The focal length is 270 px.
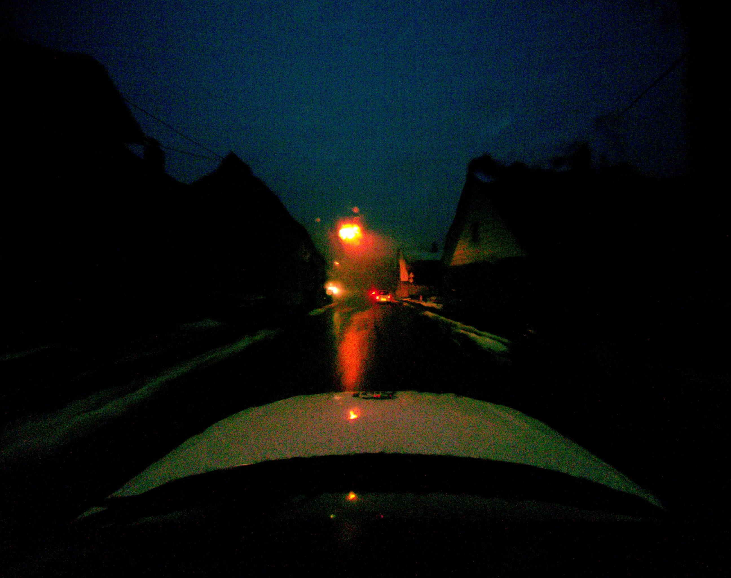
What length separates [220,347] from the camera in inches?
252

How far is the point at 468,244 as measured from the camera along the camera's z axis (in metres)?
13.7

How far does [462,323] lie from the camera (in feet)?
37.4

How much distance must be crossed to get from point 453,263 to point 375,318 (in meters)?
5.35

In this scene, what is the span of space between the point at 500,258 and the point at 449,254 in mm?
4711

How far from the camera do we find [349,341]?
7.73 m

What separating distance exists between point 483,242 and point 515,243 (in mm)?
2152

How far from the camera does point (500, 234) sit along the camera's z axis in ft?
36.9

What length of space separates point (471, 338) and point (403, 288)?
27.9 m

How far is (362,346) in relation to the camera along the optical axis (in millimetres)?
7143

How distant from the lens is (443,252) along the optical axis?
1618 cm

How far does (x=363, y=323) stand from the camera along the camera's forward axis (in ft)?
39.8

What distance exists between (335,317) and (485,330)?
35588 mm

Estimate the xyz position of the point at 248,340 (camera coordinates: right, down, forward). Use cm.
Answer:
(-342, 147, 766)

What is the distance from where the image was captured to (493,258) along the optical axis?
11683mm

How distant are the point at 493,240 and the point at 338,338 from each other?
25.9 feet

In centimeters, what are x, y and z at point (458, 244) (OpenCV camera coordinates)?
(474, -230, 1476)

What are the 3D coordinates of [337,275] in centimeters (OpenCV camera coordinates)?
(-530, -185, 4357)
